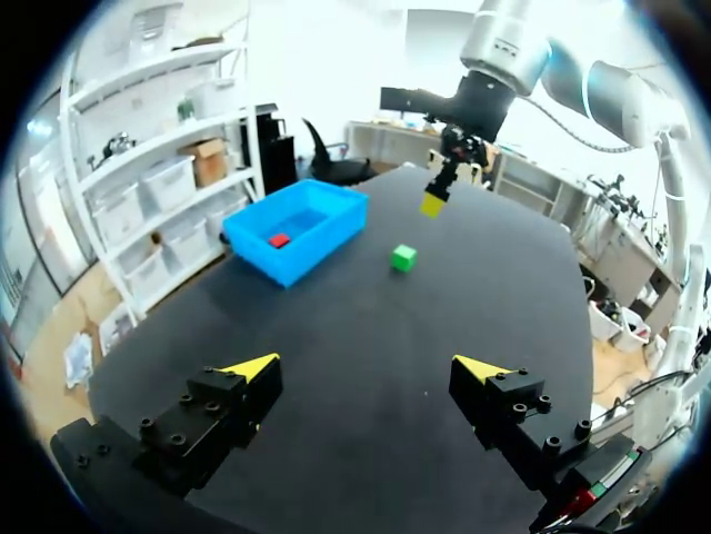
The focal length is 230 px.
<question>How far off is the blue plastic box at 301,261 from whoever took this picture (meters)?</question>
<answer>Approx. 0.349 m.</answer>
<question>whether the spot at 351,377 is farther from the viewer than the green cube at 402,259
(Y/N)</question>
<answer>N.</answer>
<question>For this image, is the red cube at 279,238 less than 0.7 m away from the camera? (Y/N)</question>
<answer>Y.</answer>
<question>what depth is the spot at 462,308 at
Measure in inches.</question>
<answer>Approx. 13.0 in.</answer>
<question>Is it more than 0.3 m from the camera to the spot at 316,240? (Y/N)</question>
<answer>Y.</answer>
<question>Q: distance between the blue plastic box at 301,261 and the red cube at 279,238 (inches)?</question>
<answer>Approx. 2.9 in.</answer>
